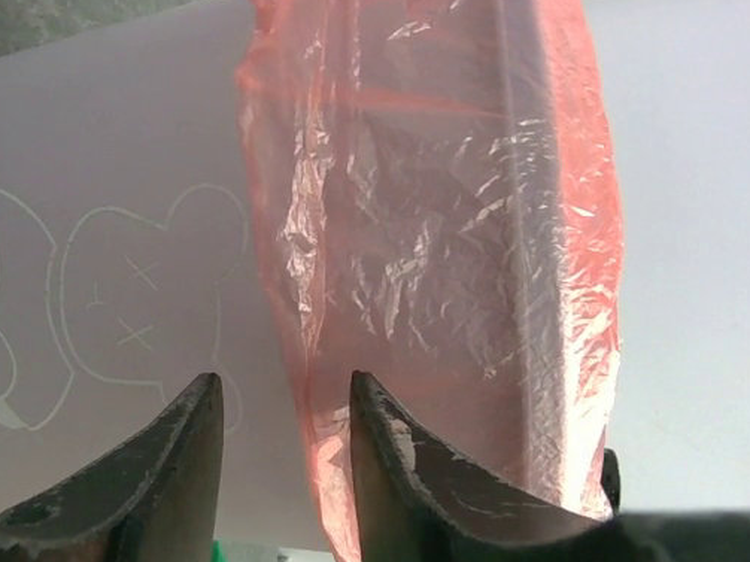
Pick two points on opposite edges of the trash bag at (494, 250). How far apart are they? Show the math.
Physical span ≈ 8.8 cm
Endpoints: (263, 280), (620, 234)
Span in pixels = √((620 − 263)² + (280 − 234)²) = 360 px
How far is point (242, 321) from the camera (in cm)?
16.3
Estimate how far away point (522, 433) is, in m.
0.14
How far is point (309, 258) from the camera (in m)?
0.15
